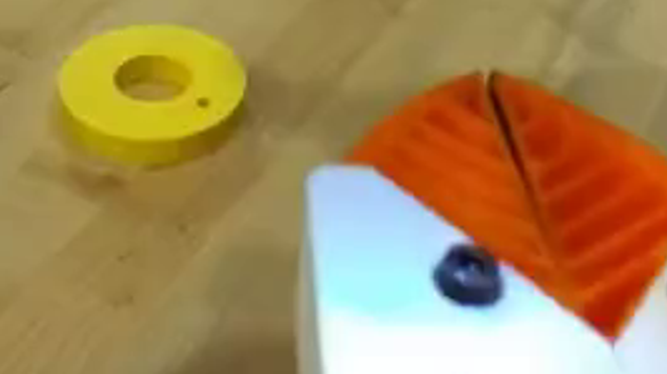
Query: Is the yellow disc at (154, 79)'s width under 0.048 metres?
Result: no
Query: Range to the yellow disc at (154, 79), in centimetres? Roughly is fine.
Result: 45 centimetres
